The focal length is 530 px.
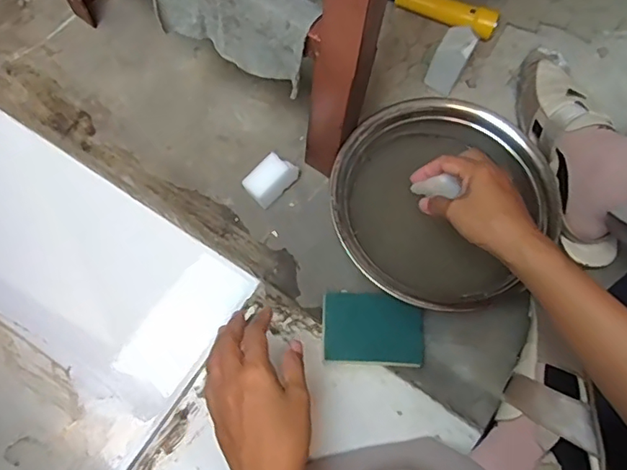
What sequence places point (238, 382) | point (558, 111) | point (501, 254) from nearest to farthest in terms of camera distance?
point (238, 382) < point (501, 254) < point (558, 111)

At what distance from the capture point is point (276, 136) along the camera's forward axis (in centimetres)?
63.8

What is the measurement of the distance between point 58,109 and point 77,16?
13.4cm

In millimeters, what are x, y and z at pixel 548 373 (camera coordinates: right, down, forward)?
(216, 128, 485)

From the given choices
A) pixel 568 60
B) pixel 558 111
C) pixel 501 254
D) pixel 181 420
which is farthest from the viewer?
pixel 568 60

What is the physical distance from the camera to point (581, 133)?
1.821 feet

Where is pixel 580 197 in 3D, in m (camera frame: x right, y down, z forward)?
(0.279, -0.040, 0.552)

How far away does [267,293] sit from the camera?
568 mm

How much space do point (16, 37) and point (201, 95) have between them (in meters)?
0.251

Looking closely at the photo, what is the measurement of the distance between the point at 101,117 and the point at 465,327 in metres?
0.487

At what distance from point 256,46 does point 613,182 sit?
0.375 meters

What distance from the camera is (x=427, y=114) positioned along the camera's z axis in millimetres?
585

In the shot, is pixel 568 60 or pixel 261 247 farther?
pixel 568 60

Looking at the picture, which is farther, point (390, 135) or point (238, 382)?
point (390, 135)

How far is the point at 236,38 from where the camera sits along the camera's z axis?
0.483m

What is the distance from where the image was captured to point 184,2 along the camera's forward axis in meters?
0.489

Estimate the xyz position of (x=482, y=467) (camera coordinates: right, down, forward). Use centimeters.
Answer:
(15.3, 21.0, 47.6)

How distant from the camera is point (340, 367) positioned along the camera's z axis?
0.546 meters

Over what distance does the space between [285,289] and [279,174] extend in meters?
0.126

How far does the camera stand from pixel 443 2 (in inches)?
26.58

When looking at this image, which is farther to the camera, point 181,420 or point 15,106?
point 15,106

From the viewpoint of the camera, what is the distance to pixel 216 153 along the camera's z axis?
61.6 centimetres

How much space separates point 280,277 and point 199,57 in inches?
11.96
